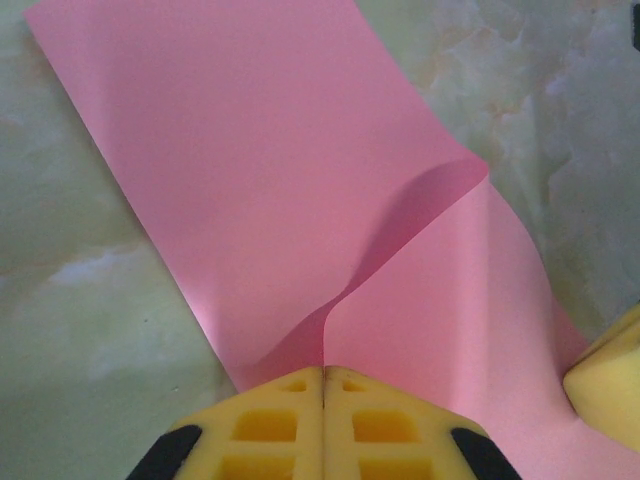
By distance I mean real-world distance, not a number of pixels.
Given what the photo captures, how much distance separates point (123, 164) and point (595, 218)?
0.516 feet

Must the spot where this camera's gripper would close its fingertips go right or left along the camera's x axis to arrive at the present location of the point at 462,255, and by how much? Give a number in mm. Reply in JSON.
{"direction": "right", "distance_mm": 42}

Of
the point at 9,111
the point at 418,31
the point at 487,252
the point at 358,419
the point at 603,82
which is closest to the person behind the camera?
the point at 358,419

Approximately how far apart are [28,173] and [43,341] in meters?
0.040

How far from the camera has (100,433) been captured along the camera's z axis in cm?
8.1

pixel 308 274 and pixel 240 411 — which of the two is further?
pixel 308 274

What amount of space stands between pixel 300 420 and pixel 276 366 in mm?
28

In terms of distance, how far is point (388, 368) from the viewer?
0.101 meters

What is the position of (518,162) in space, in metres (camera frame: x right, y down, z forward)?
(0.071, -0.028, 0.140)

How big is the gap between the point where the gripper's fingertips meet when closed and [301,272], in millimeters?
23

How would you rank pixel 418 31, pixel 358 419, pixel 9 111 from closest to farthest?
pixel 358 419 → pixel 9 111 → pixel 418 31

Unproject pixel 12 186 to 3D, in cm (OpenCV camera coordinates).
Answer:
(-7.1, -1.2, 9.0)

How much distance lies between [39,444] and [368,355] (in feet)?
0.240

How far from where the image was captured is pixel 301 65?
0.121 m

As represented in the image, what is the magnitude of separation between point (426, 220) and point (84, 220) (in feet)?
0.301

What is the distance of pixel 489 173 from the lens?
13.4 centimetres

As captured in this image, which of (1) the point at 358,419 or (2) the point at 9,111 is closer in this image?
(1) the point at 358,419

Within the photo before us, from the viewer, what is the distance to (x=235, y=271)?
0.321ft

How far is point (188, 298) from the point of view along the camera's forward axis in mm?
93

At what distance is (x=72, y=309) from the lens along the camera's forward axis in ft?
0.283

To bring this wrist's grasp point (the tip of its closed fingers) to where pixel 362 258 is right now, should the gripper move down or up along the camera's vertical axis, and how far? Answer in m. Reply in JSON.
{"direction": "up", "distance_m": 0.025}

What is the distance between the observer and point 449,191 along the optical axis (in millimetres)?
125

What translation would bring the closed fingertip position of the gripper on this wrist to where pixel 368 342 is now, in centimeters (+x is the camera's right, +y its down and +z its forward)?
(1.1, -0.3, 0.7)

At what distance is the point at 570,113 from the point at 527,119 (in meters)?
0.024

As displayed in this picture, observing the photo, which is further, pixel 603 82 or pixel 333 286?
pixel 603 82

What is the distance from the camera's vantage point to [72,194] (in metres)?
0.093

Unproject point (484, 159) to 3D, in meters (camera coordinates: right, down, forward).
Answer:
(0.057, -0.028, 0.135)
